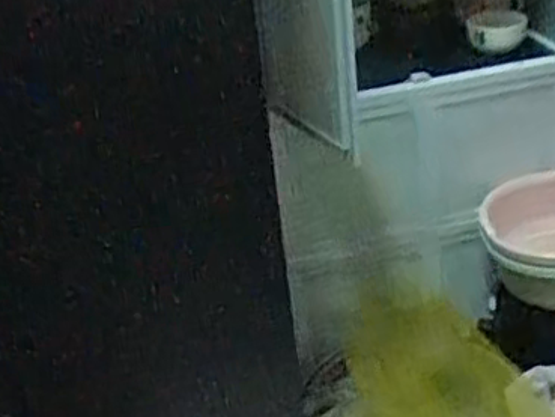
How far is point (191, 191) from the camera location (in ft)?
4.489

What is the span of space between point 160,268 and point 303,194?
0.264m

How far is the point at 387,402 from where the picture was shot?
141.7 cm

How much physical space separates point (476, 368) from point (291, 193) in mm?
430

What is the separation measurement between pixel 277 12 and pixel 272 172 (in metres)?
0.335

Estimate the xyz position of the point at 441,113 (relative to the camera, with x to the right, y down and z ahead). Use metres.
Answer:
(0.282, -0.162, 1.491)

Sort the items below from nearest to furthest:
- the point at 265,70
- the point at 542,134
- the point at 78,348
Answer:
1. the point at 265,70
2. the point at 78,348
3. the point at 542,134

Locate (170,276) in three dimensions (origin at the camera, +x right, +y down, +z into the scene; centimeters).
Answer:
(-17.7, 11.3, 144.6)

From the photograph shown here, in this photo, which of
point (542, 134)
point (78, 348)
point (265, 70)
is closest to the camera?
point (265, 70)

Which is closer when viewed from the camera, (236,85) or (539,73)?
(236,85)

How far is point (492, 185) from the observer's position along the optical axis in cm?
155.4

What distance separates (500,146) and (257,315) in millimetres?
527

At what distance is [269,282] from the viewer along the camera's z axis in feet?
5.112

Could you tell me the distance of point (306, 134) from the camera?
1.355 metres

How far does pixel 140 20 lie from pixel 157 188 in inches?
13.54

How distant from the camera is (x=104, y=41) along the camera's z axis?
40.97 inches

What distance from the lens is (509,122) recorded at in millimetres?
1524

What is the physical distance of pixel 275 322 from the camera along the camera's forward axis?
1.590m

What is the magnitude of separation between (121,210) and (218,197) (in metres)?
0.163

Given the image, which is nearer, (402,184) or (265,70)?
(265,70)

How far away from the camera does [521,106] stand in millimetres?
1514

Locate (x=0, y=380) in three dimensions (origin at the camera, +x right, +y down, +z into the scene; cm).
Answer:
(-39.8, 24.8, 125.4)
